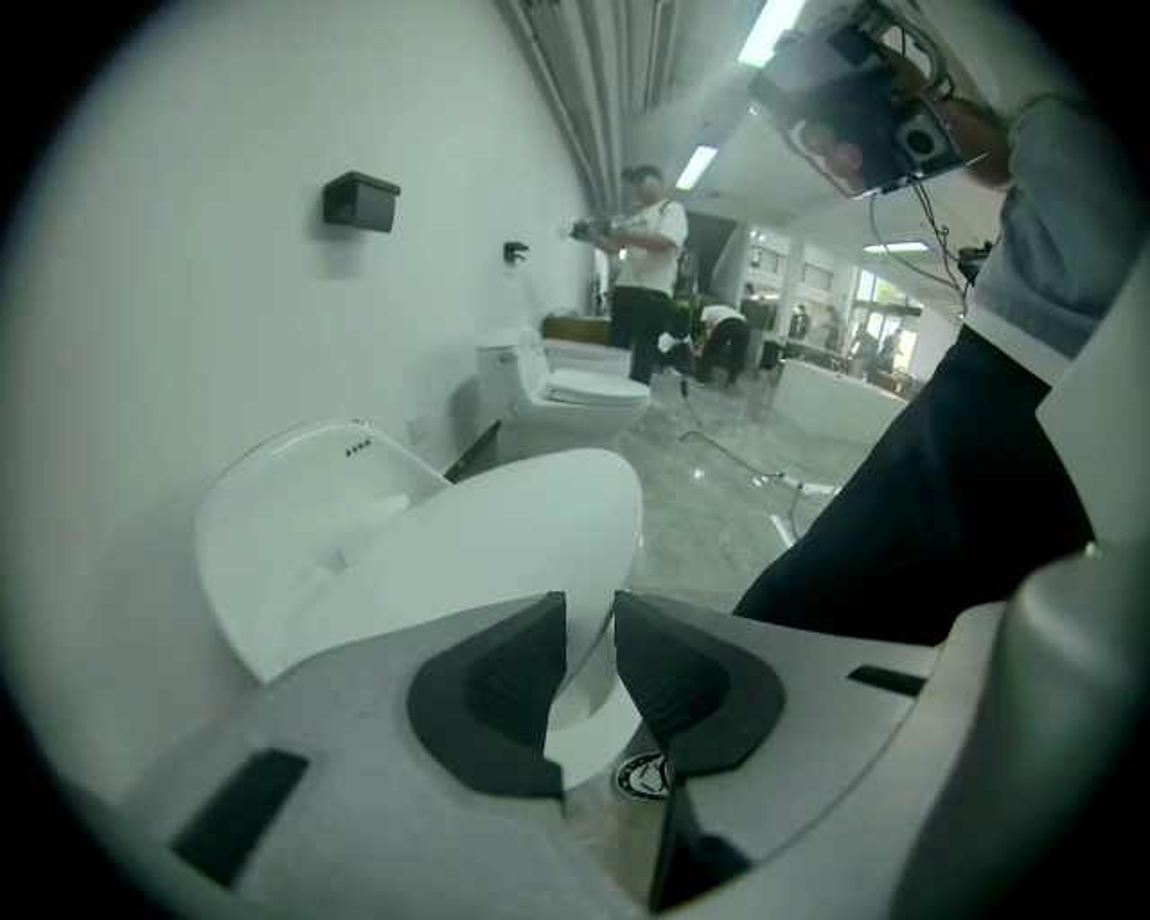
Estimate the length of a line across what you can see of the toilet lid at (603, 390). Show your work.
Actual size ≈ 42.0 cm
Edge pixels: (545, 383), (649, 396)
Size in the image = √((649 - 545)² + (396 - 383)²) = 105 px
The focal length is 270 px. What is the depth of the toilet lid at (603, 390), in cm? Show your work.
Depth = focal length · actual size / size in the image = 270 · 42.0 / 105 = 108.0 cm
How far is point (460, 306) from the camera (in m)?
1.020
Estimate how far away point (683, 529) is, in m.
1.049
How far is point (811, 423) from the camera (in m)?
2.152
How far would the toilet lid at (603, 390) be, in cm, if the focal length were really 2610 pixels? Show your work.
Depth = focal length · actual size / size in the image = 2610 · 42.0 / 105 = 1044.0 cm
